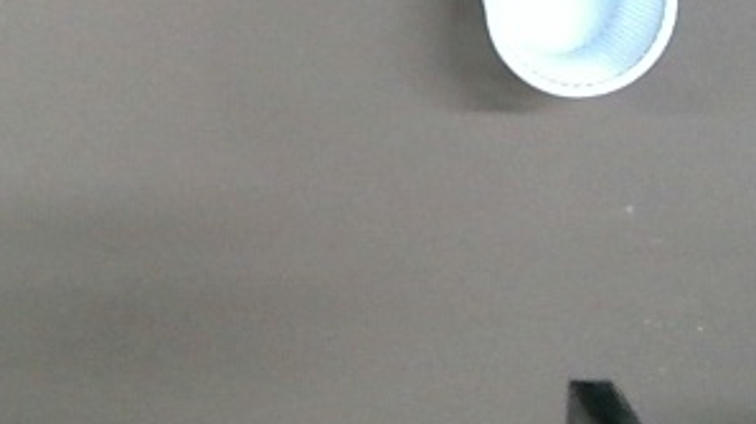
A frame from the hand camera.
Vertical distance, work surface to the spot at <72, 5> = 0.0 cm
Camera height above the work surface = 57.3 cm
